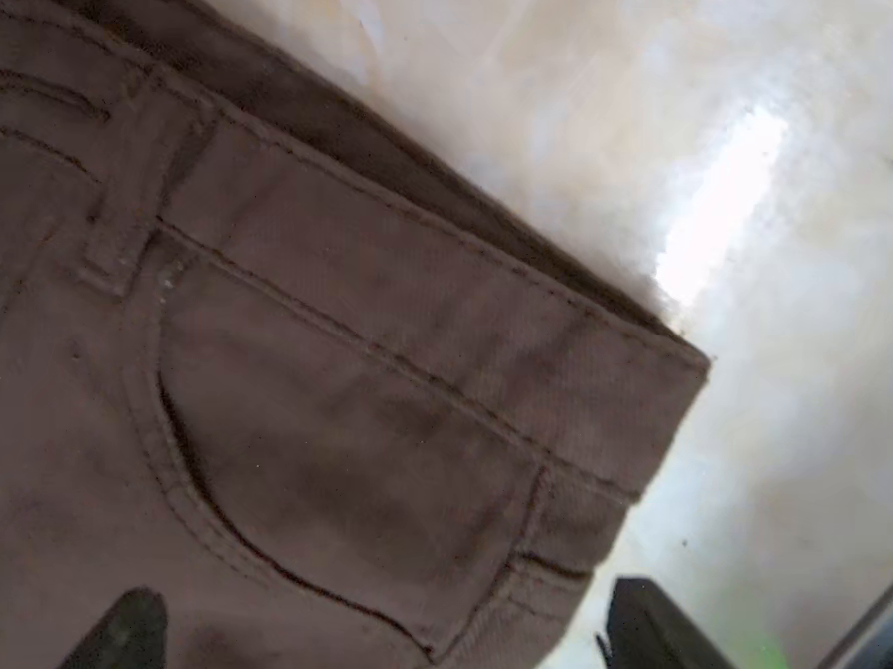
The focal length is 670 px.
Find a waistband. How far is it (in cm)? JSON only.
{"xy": [578, 385], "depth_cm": 16.2}
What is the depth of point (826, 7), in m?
0.147
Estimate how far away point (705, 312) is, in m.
0.167
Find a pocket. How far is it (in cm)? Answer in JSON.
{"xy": [332, 473], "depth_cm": 17.5}
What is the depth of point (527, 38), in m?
0.157
